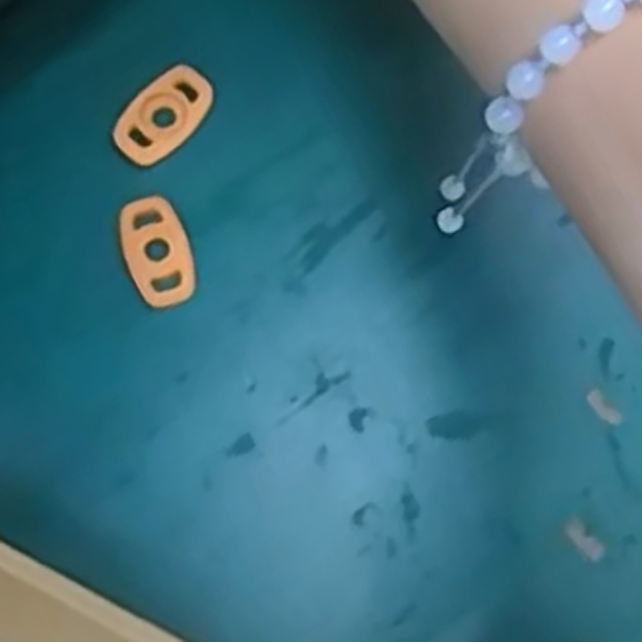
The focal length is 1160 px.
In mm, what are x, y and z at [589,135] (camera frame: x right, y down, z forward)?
(54, -38, 236)

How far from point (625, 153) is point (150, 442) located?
0.522 ft

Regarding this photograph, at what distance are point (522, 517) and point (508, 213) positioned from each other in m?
0.09

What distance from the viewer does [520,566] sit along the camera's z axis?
0.33 metres

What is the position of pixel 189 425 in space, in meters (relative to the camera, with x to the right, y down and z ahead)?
(-0.037, 0.030, 0.327)

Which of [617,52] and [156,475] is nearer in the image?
[617,52]

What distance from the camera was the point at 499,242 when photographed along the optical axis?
34.8cm

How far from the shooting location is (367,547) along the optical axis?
1.078ft

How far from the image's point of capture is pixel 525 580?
0.33 metres

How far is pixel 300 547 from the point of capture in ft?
1.07

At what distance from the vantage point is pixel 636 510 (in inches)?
13.10

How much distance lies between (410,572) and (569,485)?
0.171ft

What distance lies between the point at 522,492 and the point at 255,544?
0.256 ft

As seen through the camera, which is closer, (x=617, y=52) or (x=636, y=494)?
(x=617, y=52)

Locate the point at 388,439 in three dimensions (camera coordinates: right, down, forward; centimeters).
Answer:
(1.9, 3.4, 33.6)

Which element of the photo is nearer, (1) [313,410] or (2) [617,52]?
(2) [617,52]

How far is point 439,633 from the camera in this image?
1.067 feet

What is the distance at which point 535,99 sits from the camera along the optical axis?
25.0cm

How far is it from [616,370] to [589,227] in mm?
109

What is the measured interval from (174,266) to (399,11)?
4.03 inches

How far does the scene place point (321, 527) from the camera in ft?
1.08
